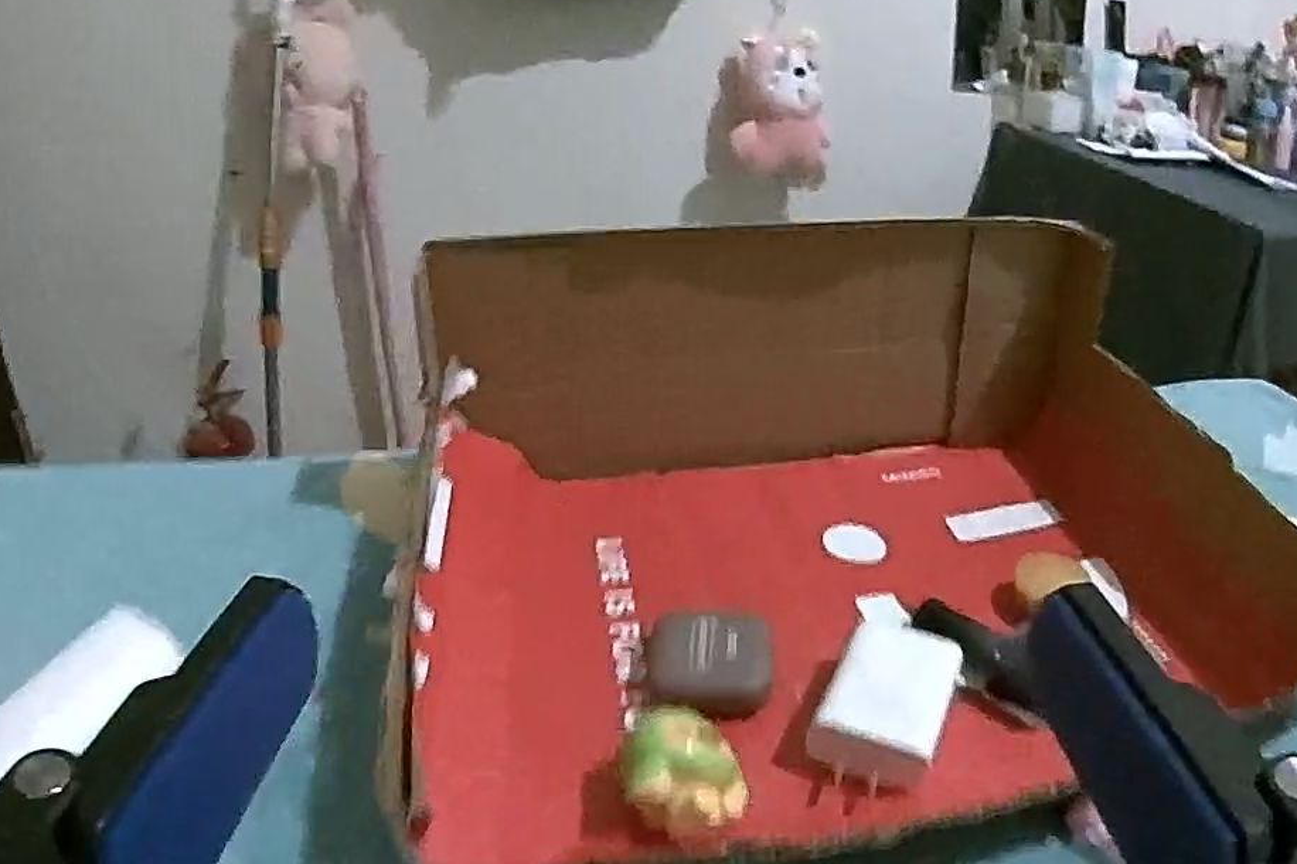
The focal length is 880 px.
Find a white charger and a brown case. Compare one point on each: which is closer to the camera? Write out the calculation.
White charger: at (885, 703), depth ≈ 28.4 cm
Brown case: at (710, 662), depth ≈ 31.6 cm
Comparison: 28.4 < 31.6
Closer to the camera: white charger
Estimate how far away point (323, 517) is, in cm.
42.9
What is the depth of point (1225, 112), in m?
1.365
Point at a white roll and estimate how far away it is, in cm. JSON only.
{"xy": [51, 697], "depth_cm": 25.0}
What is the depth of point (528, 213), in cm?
139.2
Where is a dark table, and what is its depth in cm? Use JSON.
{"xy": [1241, 272], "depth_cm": 92.2}
